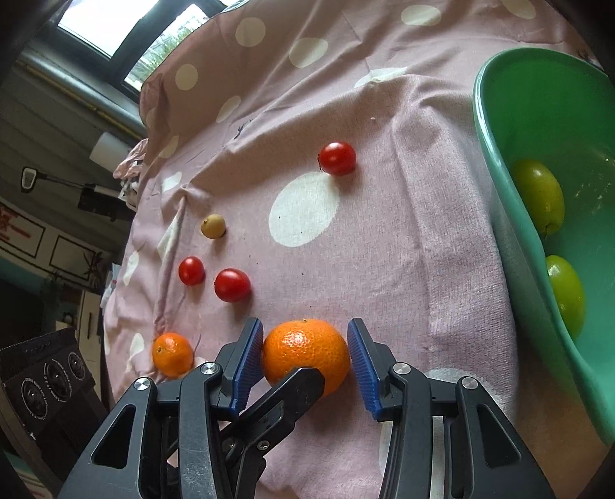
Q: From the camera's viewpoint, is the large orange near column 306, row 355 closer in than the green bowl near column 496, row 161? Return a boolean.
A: False
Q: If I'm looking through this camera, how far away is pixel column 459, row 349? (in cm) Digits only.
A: 8.1
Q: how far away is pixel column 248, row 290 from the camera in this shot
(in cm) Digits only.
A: 18.0
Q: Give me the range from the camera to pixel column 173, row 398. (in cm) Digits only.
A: 6.1
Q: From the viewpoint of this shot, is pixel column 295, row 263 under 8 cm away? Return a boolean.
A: False
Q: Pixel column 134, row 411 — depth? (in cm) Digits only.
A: 4.9
